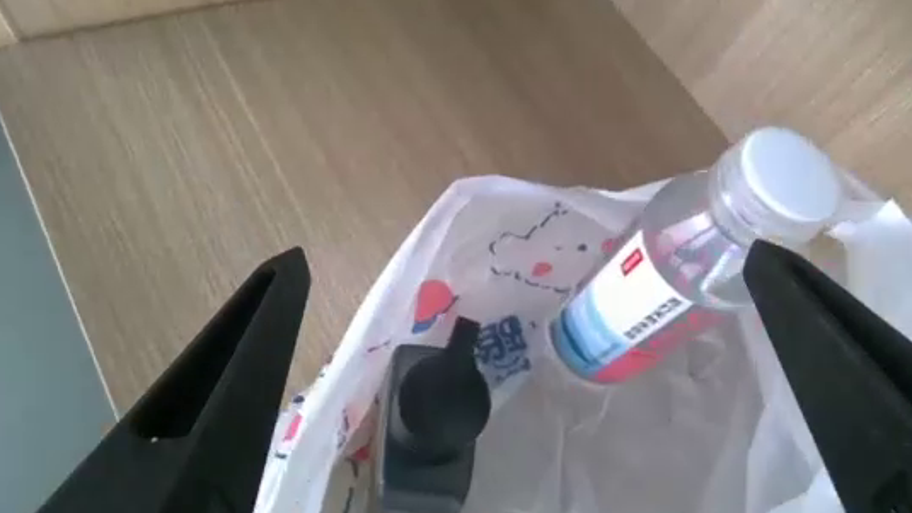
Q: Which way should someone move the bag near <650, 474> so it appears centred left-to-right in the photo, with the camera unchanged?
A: left
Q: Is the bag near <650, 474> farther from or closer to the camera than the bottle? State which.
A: farther
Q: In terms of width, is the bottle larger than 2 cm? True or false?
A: true
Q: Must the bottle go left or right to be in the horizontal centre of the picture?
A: left
